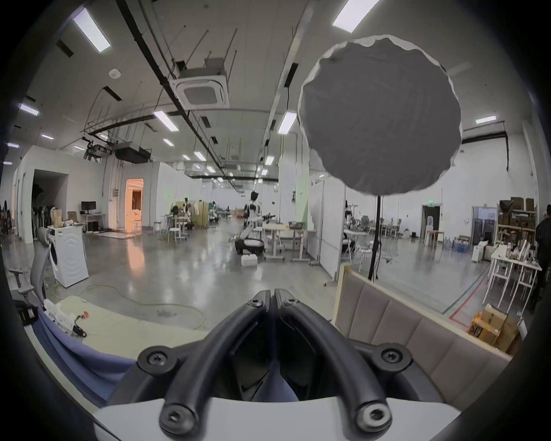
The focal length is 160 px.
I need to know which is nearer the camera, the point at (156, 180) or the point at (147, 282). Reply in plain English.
That's the point at (147, 282).
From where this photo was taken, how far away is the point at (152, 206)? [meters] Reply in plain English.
Maybe 5.42 m.
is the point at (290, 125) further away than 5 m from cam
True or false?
False.
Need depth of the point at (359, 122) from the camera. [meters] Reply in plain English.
0.57 m or so.
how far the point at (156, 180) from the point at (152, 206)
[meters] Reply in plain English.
The distance is about 1.10 m.
